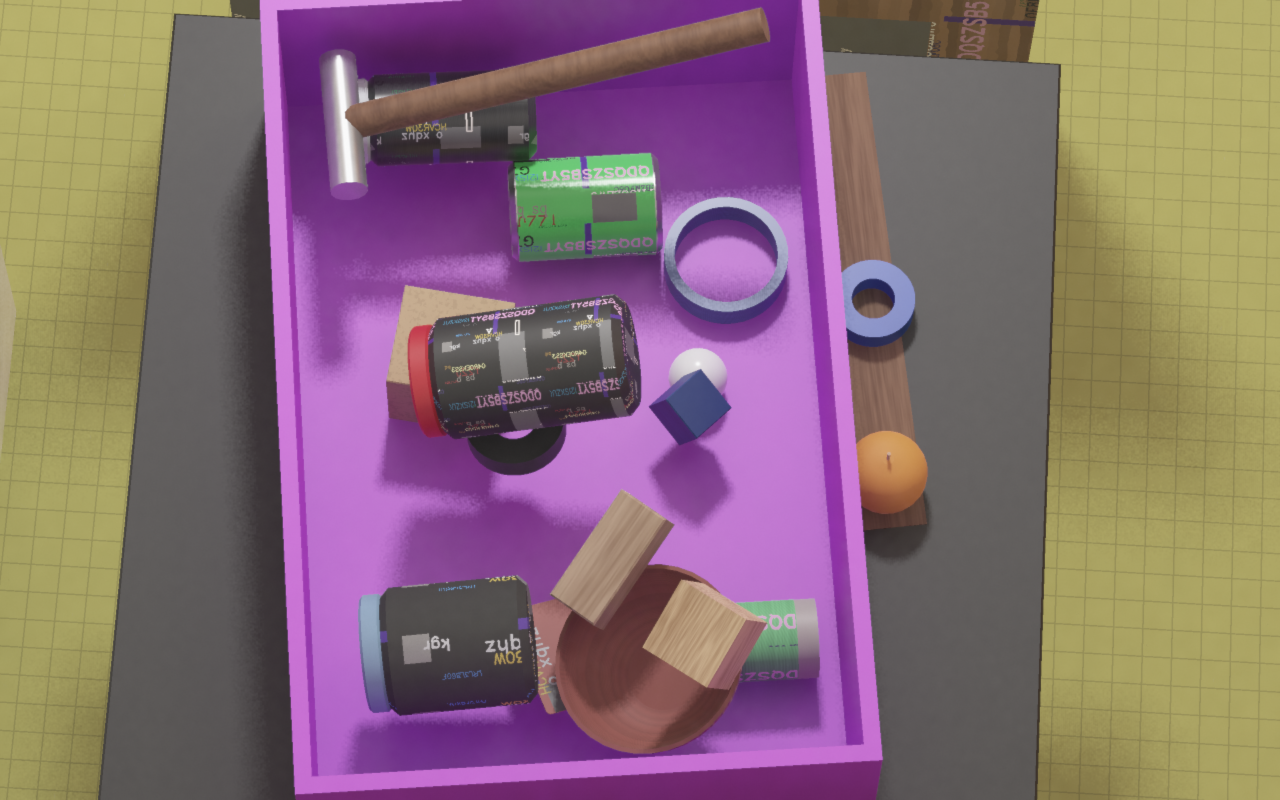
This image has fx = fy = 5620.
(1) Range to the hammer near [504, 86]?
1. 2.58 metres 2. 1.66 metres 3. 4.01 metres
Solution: 3. 4.01 metres
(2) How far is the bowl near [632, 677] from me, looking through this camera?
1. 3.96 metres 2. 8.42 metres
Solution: 1. 3.96 metres
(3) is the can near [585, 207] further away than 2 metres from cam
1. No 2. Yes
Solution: 2. Yes
